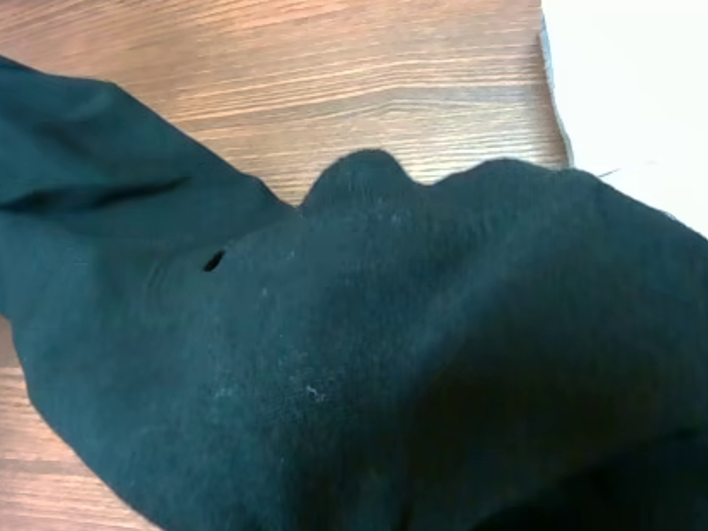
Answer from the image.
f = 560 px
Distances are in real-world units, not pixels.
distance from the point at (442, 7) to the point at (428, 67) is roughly 5.5 cm
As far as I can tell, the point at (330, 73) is 46.1 cm from the camera.
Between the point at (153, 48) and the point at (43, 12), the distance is 14.3 cm.
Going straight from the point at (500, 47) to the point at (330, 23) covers 14.5 cm.
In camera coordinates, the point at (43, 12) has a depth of 55.3 cm.
